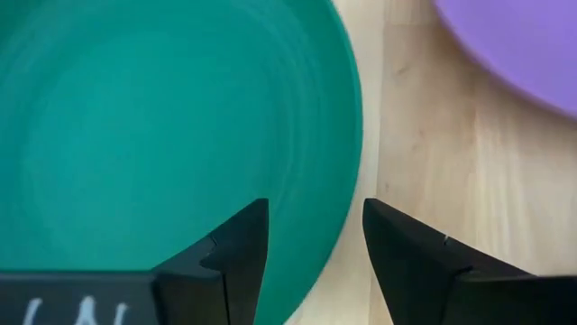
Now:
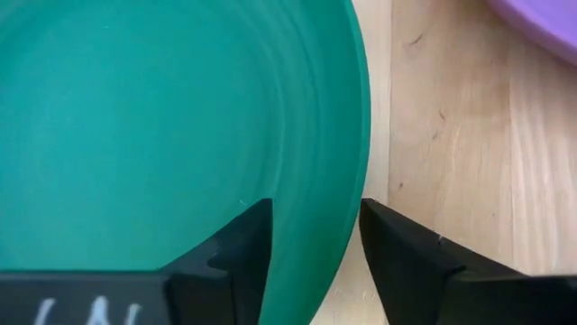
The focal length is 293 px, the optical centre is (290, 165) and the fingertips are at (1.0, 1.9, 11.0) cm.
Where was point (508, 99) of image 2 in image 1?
[474, 122]
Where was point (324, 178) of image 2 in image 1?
[324, 178]
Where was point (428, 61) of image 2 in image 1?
[412, 88]
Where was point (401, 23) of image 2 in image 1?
[391, 57]
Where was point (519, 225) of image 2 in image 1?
[480, 219]
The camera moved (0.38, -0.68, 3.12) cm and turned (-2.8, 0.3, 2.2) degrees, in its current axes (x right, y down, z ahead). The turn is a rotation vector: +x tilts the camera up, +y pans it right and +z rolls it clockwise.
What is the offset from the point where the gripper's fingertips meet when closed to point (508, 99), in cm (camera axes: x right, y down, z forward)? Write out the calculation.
In image 1: (474, 122)
Lens distortion: small
With the camera's turn undone = (474, 122) rotated by (2.8, -0.3, -2.2) degrees = (471, 100)
Disparity in x = 471 − 508 = -37 px
Pixels from centre = 471 − 290 = 181 px
Depth = (focal length × move right − pixels from centre × move ahead) ÷ disparity = (293 × 0.38 − 181 × 3.12) ÷ (-37) = (111.34 − 564.72) ÷ (-37) = -453.38 ÷ (-37) = 12.3 cm
Right of the camera = (x − centre x) × depth ÷ focal length = (508 − 290) × 12.3 ÷ 293 = 9.2 cm
Down from the camera = (y − centre y) × depth ÷ focal length = (99 − 165) × 12.3 ÷ 293 = -2.8 cm
Offset = (right, down, depth) − fingertips = (9.2, -2.8, 12.3) − (1.0, 1.9, 11.0) = (8.2, -4.7, 1.3) cm
Between the fingers? no
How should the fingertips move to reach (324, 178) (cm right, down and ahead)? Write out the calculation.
In image 1: (324, 178)
Lens distortion: small
With the camera's turn undone = (324, 178) rotated by (2.8, -0.3, -2.2) degrees = (323, 162)
Disparity in y = 162 − 178 = -16 px
Pixels from centre = 162 − 165 = -3 px
Depth = (focal length × move down − pixels from centre × move ahead) ÷ disparity = (293 × (-0.68) − (-3) × 3.12) ÷ (-16) = (-199.24 − (-9.36)) ÷ (-16) = -189.88 ÷ (-16) = 11.9 cm
Right of the camera = (x − centre x) × depth ÷ focal length = (324 − 290) × 11.9 ÷ 293 = 1.4 cm
Down from the camera = (y − centre y) × depth ÷ focal length = (178 − 165) × 11.9 ÷ 293 = 0.5 cm
Offset = (right, down, depth) − fingertips = (1.4, 0.5, 11.9) − (1.0, 1.9, 11.0) = (0.4, -1.4, 0.9) cm
Between the fingers? maybe
